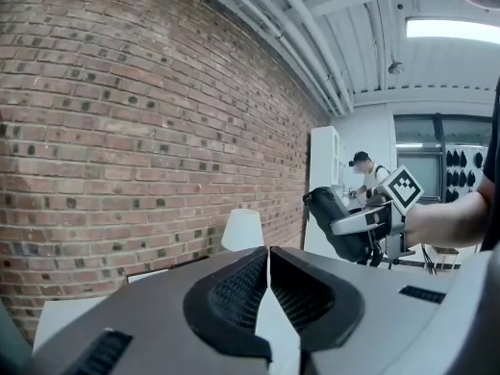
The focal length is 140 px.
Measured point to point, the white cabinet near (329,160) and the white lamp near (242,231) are 1256 millimetres apart.
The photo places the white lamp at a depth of 655 millimetres.
